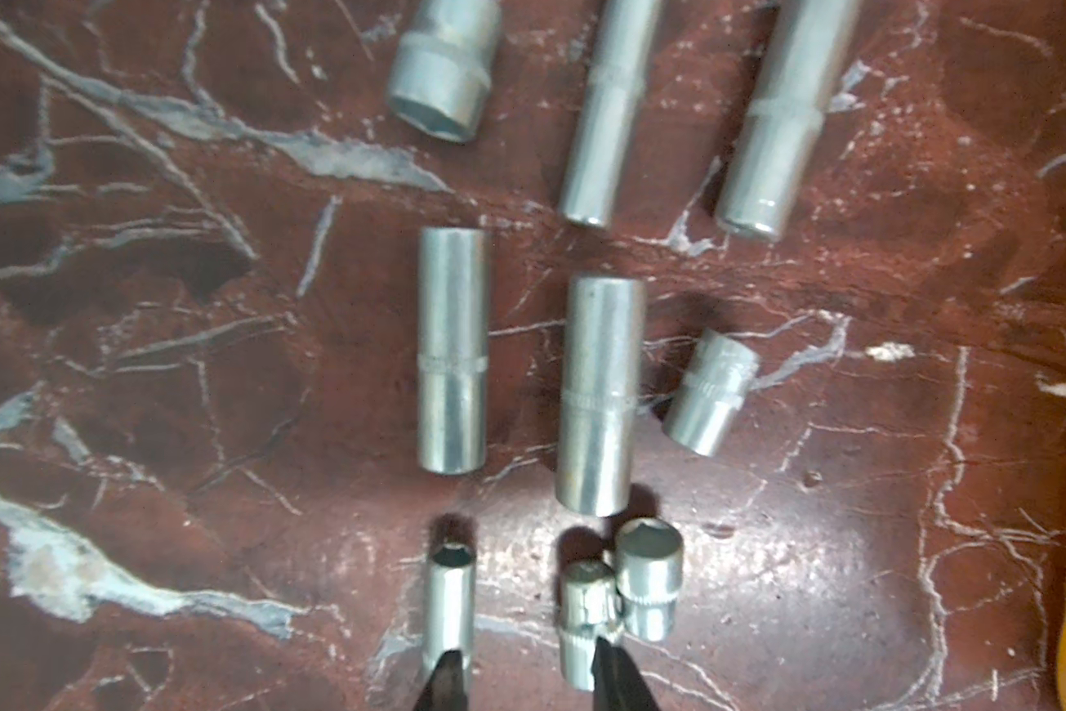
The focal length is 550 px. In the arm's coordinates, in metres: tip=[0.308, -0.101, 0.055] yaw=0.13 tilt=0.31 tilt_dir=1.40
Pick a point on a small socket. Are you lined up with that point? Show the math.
Small socket: pixel (449, 609)
Where the gripper would land: (517, 548)
Gap right in the image ≈ -0.016 m
Gap up in the image ≈ -0.010 m
Image right, in the arm's axes = (cos(yaw), sin(yaw)) = (cos(0.13), sin(0.13)) = (0.992, 0.130)
Image up, in the arm's axes = (-sin(yaw), cos(yaw)) = (-0.130, 0.992)
Move = gap right × image right + gap up × image up = -0.016 × (0.992, 0.130) + (-0.010) × (-0.130, 0.992) = (-0.015, -0.012) m
New position = tip + move = (0.308, -0.101) + (-0.015, -0.012) = (0.293, -0.113) m
Length of the move = √((-0.015)² + (-0.012)²) = 0.019 m
Lined up (within 0.02 m)? 0.019 < 0.02, so yes
